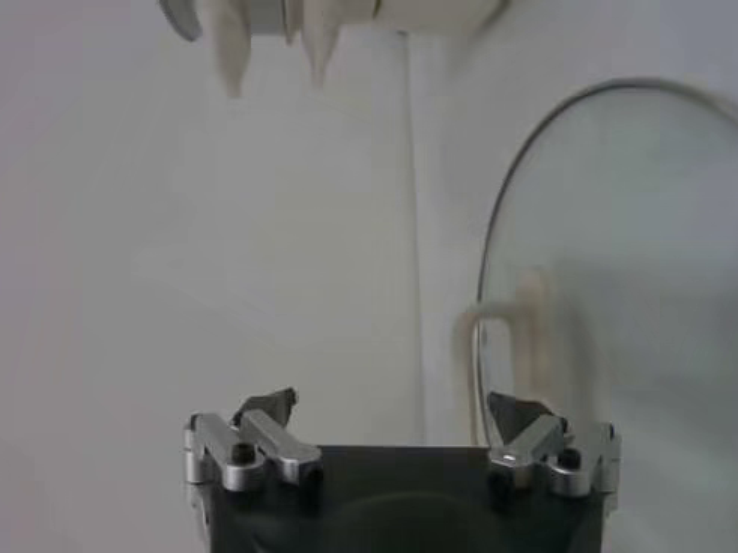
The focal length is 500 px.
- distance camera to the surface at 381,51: 61.3 cm.
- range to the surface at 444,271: 50.0 cm.
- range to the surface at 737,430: 18.0 cm.
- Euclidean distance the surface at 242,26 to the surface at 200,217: 32.3 cm.
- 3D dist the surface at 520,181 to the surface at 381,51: 36.2 cm.
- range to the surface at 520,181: 33.4 cm.
